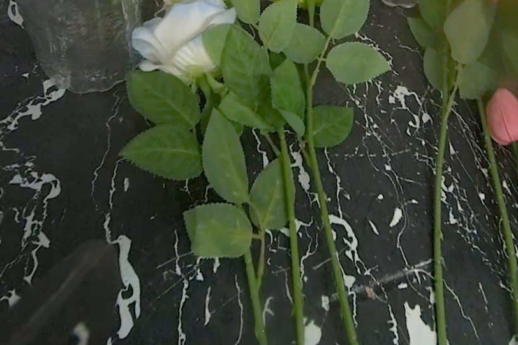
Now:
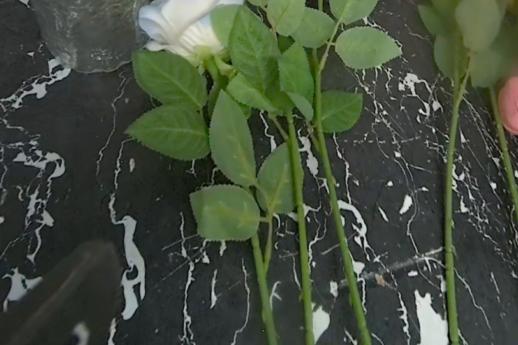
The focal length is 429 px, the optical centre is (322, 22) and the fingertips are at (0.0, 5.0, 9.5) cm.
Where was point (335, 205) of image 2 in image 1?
[326, 219]
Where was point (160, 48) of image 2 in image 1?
[153, 68]
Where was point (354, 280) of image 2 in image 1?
[345, 294]
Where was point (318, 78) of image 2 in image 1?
[310, 93]
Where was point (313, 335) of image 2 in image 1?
out of view
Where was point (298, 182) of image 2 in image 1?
[290, 198]
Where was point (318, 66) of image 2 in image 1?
[309, 81]
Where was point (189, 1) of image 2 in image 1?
[181, 22]
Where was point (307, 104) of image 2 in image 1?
[298, 120]
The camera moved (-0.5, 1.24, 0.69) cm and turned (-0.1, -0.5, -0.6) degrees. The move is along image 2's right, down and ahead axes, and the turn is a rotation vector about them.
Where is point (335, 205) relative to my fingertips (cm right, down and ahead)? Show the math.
Match in image 1: (326, 219)
Lens distortion: small
Without the rotation = (326, 219) rotated by (0.1, 0.5, 0.6) degrees = (328, 218)
Disparity in y = 218 - 205 = 13 px
Pixels from centre = 218 - 22 = 196 px
Depth = (focal length × move down - pixels from centre × move ahead) / disparity = (429 × 1.24 - 196 × 0.69) / 13 = (531.96 - 135.24) / 13 = 396.72 / 13 = 30.5 cm
Right of the camera ≈ 0.9 cm
Down from the camera ≈ 12.2 cm
From the fingertips = (right, down, depth) - fingertips = (0.9, 12.2, 30.5) - (0.0, 5.0, 9.5) = (0.9, 7.2, 21.0) cm
Between the fingers? no
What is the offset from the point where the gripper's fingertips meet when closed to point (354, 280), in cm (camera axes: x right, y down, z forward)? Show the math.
Match in image 1: (345, 294)
Lens distortion: small
Without the rotation = (345, 294) rotated by (0.1, 0.5, 0.6) degrees = (346, 293)
Disparity in y = 293 - 280 = 13 px
Pixels from centre = 293 - 22 = 271 px
Depth = (focal length × move down - pixels from centre × move ahead) / disparity = (429 × 1.24 - 271 × 0.69) / 13 = (531.96 - 186.99) / 13 = 344.97 / 13 = 26.5 cm
Right of the camera ≈ 2.0 cm
Down from the camera ≈ 15.0 cm
From the fingertips = (right, down, depth) - fingertips = (2.0, 15.0, 26.5) - (0.0, 5.0, 9.5) = (2.0, 10.0, 17.0) cm
Between the fingers? no
